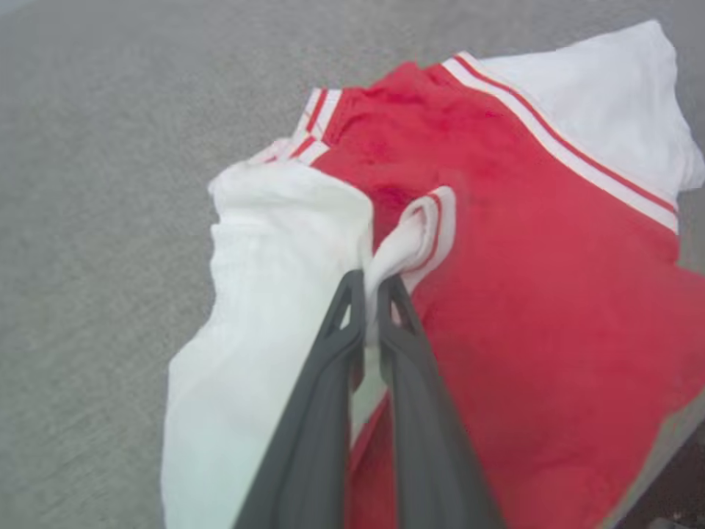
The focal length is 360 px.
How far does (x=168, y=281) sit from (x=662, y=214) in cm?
24.1

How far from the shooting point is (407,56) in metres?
0.214

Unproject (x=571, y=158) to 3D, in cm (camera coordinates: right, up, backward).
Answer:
(11.5, 5.6, -17.6)

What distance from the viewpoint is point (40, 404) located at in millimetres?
155

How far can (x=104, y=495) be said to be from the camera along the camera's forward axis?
14.4 centimetres

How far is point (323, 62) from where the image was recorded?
0.214 meters

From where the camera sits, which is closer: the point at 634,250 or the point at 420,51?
the point at 634,250

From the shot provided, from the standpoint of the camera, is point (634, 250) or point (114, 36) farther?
point (114, 36)

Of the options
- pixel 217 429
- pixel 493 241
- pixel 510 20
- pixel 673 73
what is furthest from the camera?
pixel 510 20

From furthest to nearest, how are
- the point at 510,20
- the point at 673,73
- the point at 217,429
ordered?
the point at 510,20 > the point at 673,73 > the point at 217,429

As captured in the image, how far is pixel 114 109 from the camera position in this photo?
0.686ft

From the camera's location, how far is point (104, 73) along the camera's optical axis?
0.221 metres

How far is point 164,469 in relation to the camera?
143mm

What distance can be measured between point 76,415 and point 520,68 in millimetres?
273

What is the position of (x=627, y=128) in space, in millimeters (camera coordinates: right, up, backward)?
(150, 74, -178)

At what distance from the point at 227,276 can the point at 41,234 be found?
0.345 feet

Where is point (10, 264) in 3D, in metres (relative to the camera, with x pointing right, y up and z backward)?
(-0.160, 0.000, -0.177)

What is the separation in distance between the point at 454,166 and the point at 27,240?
209mm

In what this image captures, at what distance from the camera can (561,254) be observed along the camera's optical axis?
155 millimetres

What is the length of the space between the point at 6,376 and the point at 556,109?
0.289m

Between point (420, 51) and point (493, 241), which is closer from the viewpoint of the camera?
point (493, 241)

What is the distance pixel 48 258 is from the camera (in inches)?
6.96

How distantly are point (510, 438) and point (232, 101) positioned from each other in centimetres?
21.8
